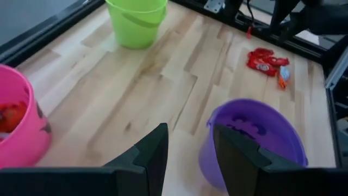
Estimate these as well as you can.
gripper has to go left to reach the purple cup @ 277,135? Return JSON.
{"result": false}
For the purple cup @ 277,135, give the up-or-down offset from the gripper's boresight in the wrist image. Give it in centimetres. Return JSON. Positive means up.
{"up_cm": -10.4}
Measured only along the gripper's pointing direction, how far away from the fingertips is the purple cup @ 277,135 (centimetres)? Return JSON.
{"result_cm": 16.4}
